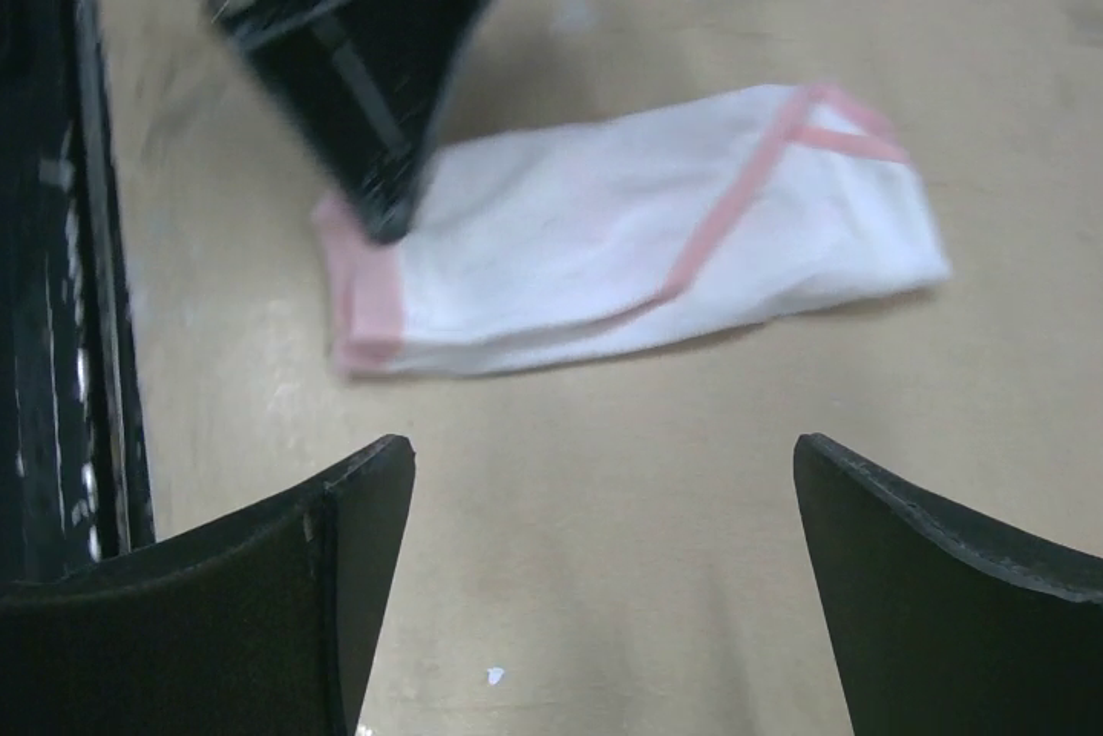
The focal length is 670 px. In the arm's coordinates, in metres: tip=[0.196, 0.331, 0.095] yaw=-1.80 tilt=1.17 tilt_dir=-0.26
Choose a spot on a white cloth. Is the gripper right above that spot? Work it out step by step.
White cloth: at (653, 229)
Spot straight below the gripper: (584, 489)
Gap right in the image ≈ 0.023 m
Gap up in the image ≈ 0.092 m
Image right, in the arm's axes = (cos(yaw), sin(yaw)) = (cos(-1.80), sin(-1.80)) = (-0.227, -0.974)
Image up, in the arm's axes = (-sin(yaw), cos(yaw)) = (0.974, -0.227)
Move = gap right * image right + gap up * image up = 0.023 * (-0.227, -0.974) + 0.092 * (0.974, -0.227) = (0.084, -0.043) m
New position = tip + move = (0.196, 0.331) + (0.084, -0.043) = (0.280, 0.288) m
Distance to move = sqrt(0.084^2 + (-0.043)^2) = 0.094 m
Lined up (within 0.02 m)? 0.094 >= 0.02, so no
